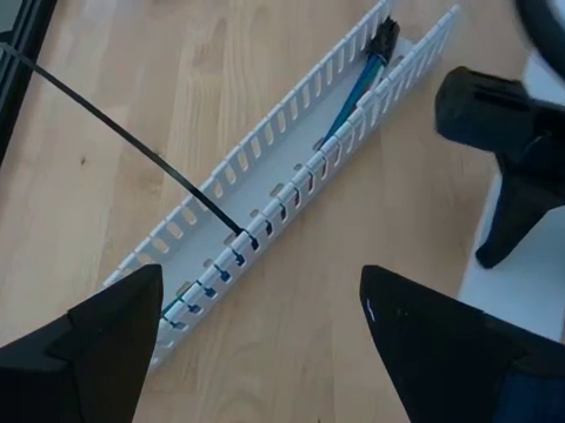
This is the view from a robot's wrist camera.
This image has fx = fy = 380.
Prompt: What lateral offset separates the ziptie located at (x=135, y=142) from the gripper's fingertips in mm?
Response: With respect to the gripper tips, the lateral displacement of the ziptie located at (x=135, y=142) is 96mm to the left.

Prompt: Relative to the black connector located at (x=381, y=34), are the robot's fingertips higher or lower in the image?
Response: The robot's fingertips are lower in the image.

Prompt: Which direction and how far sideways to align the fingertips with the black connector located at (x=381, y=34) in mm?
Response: The side offset from the fingertips to the black connector located at (x=381, y=34) works out to 115mm to the right.

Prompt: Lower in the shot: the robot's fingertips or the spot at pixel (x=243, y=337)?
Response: The spot at pixel (x=243, y=337) is lower in the shot.

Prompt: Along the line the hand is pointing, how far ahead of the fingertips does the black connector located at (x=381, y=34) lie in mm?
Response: Looking down the gripper's axis, the fingertips are behind the black connector located at (x=381, y=34) by 255mm.

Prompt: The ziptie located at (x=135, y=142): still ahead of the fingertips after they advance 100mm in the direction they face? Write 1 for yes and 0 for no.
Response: 1

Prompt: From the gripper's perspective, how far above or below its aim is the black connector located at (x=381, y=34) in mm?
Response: On the wrist cam picture, the black connector located at (x=381, y=34) is away from where the fingers aim, vertically, by 90mm up.

